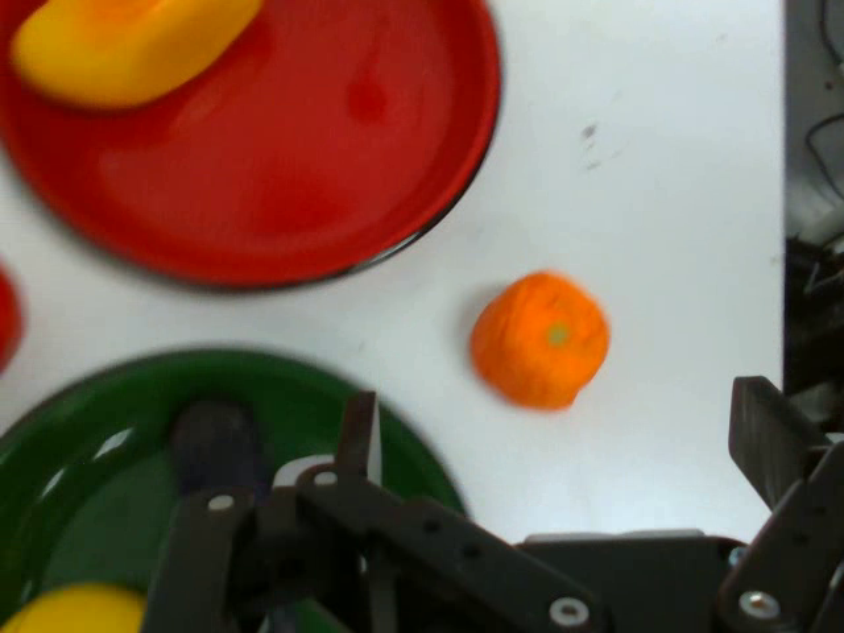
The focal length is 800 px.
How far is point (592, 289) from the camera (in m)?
0.396
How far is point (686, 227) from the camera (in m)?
0.411
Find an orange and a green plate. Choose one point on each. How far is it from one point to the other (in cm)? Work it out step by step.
Orange: pixel (541, 339), depth ≈ 33.6 cm
Green plate: pixel (86, 480), depth ≈ 34.0 cm
Offset across the image ≈ 20.1 cm
Depth offset = 34.0 − 33.6 = 0.4 cm
Distance = √(offset across the image² + depth offset²) = √(20.1² + 0.4²) = 20.1 cm
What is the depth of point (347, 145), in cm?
39.6
